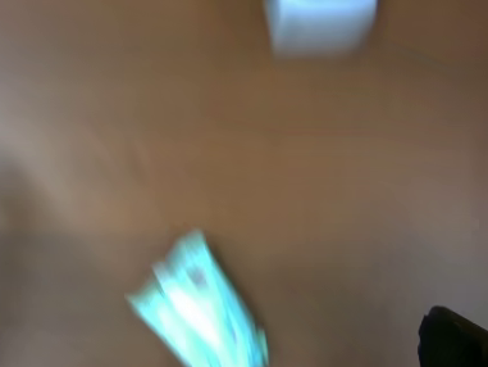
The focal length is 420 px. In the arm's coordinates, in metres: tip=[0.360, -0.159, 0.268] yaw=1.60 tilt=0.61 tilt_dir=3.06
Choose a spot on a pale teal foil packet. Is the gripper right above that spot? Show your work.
Pale teal foil packet: at (187, 304)
Going straight down, the gripper lands at: (180, 269)
Offset right in the picture: about 0.006 m
Offset up in the picture: about -0.027 m
Picture right, in the arm's axes = (cos(yaw), sin(yaw)) = (cos(1.60), sin(1.60)) = (-0.029, 1.000)
Picture up, in the arm's axes = (-sin(yaw), cos(yaw)) = (-1.000, -0.029)
Move = offset right * picture right + offset up * picture up = 0.006 * (-0.029, 1.000) + (-0.027) * (-1.000, -0.029) = (0.027, 0.007) m
New position = tip + move = (0.360, -0.159) + (0.027, 0.007) = (0.387, -0.152) m
Length of the move = sqrt(0.027^2 + 0.007^2) = 0.028 m
Lined up (within 0.02 m)? 0.028 >= 0.02, so no
